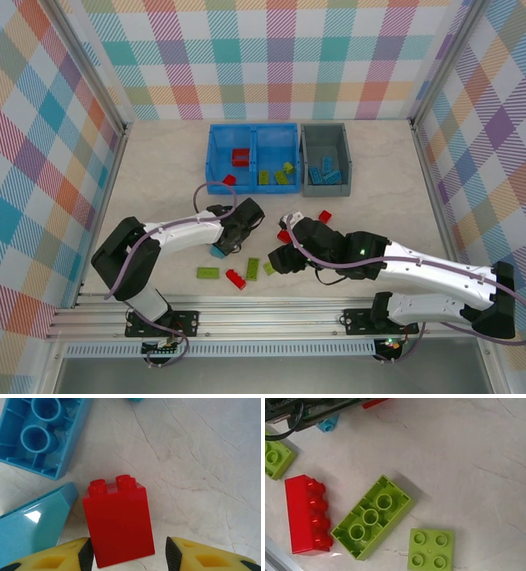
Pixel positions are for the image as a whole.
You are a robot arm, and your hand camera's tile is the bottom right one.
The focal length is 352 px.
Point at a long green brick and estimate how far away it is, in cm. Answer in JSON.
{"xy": [372, 516], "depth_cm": 28.3}
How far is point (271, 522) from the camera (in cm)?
32.6
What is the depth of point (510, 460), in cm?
27.2
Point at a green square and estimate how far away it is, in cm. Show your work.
Position in the image: (431, 549)
Edges: (409, 549), (453, 552)
Size in pixels = sqrt((453 - 409)^2 + (552 - 549)^2) = 44 px
Physical size ≈ 3.2 cm
Depth = focal length * physical size / size in pixels = 352 * 3.2 / 44 = 25.6 cm
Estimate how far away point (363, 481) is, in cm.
30.6
